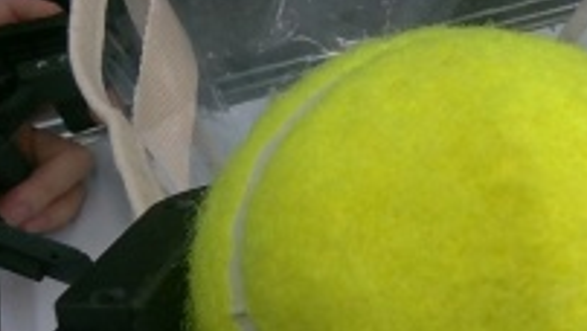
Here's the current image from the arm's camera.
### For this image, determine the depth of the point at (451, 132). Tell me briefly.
6.6 cm from the camera.

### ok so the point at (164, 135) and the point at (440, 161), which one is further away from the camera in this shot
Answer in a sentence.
The point at (164, 135) is further away.

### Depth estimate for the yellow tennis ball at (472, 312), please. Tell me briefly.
Maybe 5.9 cm.

